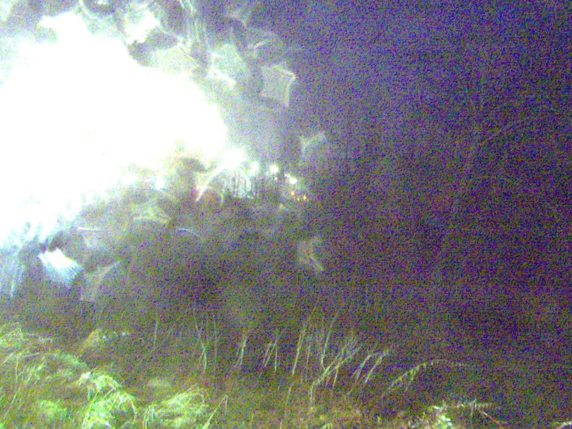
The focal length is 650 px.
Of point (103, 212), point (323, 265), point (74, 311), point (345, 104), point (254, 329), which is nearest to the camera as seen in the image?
point (74, 311)

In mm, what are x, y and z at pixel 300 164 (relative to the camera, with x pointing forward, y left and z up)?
(56167, -1239, 4222)

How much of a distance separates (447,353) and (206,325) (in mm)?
8533

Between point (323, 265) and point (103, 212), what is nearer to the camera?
point (323, 265)

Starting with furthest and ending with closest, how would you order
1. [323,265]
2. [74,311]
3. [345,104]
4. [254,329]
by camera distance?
1. [345,104]
2. [323,265]
3. [254,329]
4. [74,311]

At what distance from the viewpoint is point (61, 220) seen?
2819cm

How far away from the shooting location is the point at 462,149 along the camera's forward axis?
84.3 feet

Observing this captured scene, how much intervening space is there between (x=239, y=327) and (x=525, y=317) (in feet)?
37.4

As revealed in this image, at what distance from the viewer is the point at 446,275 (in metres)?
26.8

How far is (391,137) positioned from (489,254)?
12.4 meters

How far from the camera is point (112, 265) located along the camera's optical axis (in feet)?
87.2

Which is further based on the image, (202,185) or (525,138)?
(202,185)

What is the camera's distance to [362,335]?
24.1m

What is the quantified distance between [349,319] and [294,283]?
593 cm

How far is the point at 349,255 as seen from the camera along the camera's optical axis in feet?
96.3

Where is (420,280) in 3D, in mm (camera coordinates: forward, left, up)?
(27895, -5803, -2733)

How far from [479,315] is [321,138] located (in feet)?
182

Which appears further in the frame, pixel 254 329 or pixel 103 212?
pixel 103 212

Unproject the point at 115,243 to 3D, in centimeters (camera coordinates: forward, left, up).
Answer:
(3007, 791, -131)

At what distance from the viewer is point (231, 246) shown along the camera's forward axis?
33549 mm

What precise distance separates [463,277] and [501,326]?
8.19 feet

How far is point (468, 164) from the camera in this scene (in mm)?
25593

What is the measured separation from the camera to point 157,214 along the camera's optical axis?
31252mm
